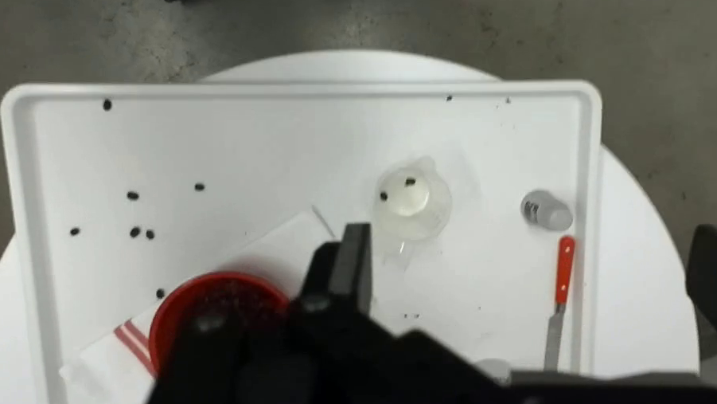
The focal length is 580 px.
Between the spot at (316, 339) and the stray beans @ (134, 197), the more distant from the lens is the stray beans @ (134, 197).
By my estimate, the spot at (543, 38) is 1477 millimetres from the camera.
In this image, the spot at (671, 5) is behind the orange-handled knife @ (560, 306) by roughly 749 millimetres.
In terms of distance to the camera, between the spot at (587, 395) and the spot at (551, 101) the larger belongs to the spot at (551, 101).
Measured from the camera, the spot at (491, 35) is 1476 millimetres away.
The scene depth at the spot at (88, 218) is 677 millimetres.
